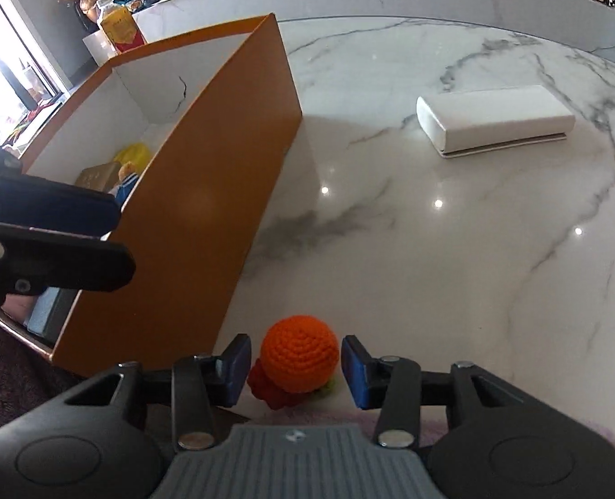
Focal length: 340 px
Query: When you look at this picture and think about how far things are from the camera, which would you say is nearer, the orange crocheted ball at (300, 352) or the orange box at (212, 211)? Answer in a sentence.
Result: Between the orange crocheted ball at (300, 352) and the orange box at (212, 211), the lens is nearest to the orange crocheted ball.
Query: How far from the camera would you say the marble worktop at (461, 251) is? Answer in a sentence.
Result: The marble worktop at (461, 251) is at a depth of 8.5 inches.
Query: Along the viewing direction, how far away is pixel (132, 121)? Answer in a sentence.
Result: The camera is separated from pixel (132, 121) by 14.1 inches.
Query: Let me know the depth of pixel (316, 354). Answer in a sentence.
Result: Pixel (316, 354) sits 5.1 inches from the camera.
